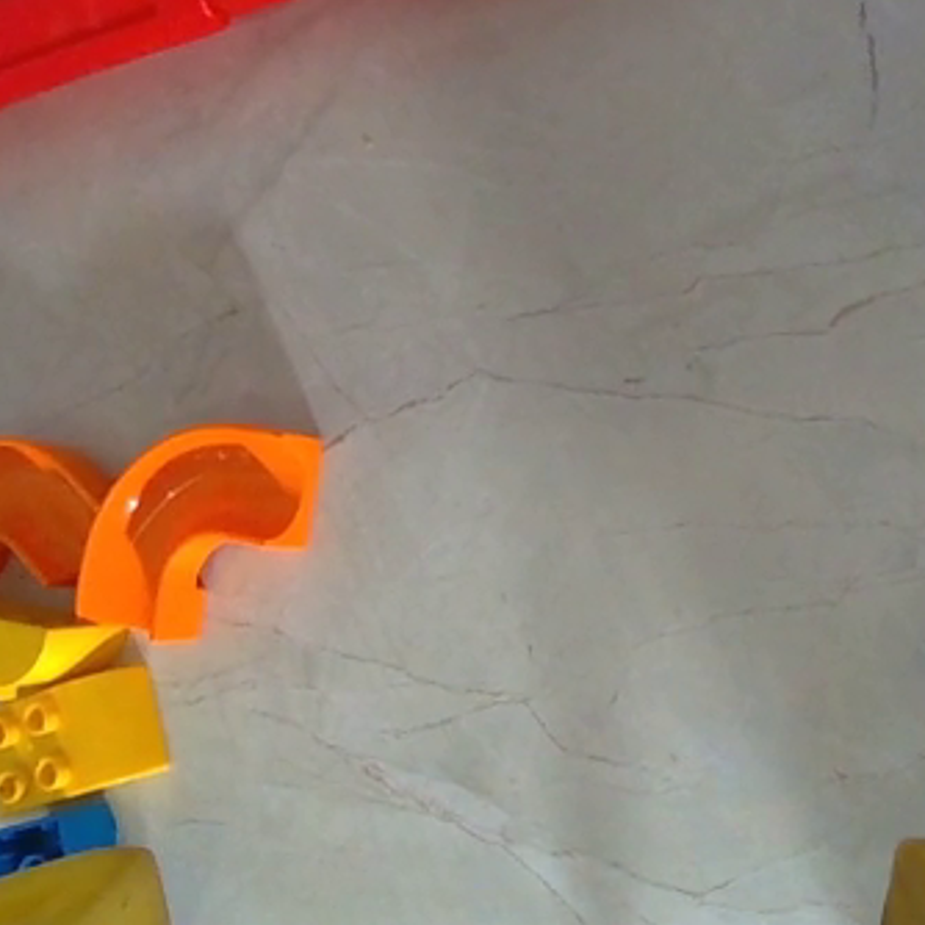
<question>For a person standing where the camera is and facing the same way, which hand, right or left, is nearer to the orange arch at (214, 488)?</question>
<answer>left</answer>
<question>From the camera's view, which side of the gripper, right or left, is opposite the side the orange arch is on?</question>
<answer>right</answer>
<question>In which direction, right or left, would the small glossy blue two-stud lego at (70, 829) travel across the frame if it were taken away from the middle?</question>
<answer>left</answer>
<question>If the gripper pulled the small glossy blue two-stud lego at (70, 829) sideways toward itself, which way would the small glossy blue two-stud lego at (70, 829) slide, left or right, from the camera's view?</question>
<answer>right</answer>
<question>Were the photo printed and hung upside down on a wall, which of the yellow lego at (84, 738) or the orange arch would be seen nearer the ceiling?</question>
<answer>the yellow lego</answer>
